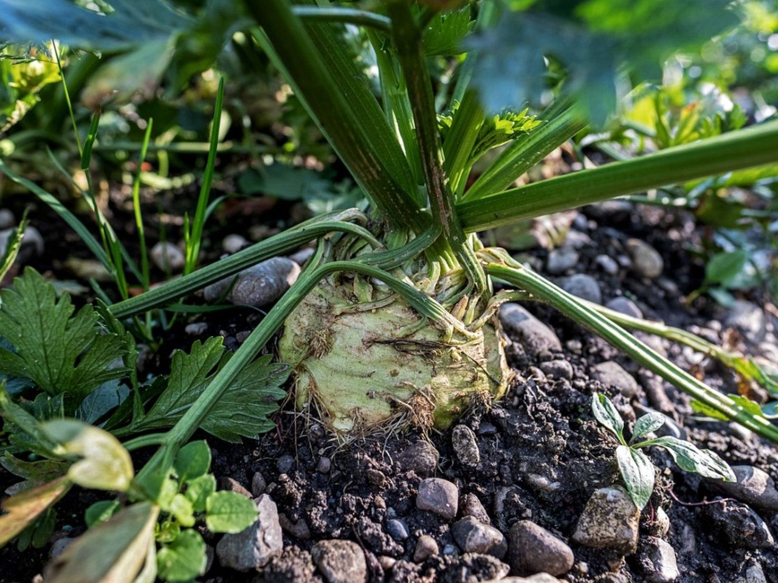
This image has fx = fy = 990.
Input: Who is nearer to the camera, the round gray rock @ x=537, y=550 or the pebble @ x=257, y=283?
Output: Between the round gray rock @ x=537, y=550 and the pebble @ x=257, y=283, the one that comes first in depth is the round gray rock.
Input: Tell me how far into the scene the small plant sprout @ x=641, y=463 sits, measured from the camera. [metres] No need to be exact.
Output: The camera is separated from the small plant sprout @ x=641, y=463 by 0.44 m.
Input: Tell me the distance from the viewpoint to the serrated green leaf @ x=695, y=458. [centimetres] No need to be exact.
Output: From where the picture was taken, the serrated green leaf @ x=695, y=458 is about 45 cm away.
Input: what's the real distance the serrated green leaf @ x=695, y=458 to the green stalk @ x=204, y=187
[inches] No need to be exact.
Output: The Euclidean distance from the serrated green leaf @ x=695, y=458 to the green stalk @ x=204, y=187 measures 10 in.
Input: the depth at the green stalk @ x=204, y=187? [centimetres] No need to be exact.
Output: The estimated depth of the green stalk @ x=204, y=187 from the camera is 49 cm.
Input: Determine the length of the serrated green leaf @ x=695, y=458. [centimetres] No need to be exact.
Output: At its longest, the serrated green leaf @ x=695, y=458 measures roughly 4 cm.
